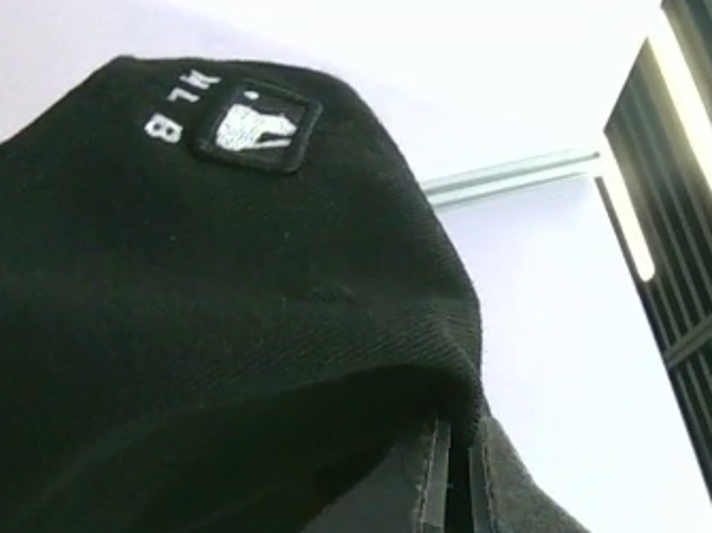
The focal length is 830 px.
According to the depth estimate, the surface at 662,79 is 3092 mm from the camera.
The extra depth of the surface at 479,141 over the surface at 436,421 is 798 mm.
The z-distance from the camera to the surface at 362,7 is 669 mm.
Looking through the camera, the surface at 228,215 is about 159 mm away.
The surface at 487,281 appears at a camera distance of 961 mm.
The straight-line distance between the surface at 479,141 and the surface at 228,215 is 796 mm.
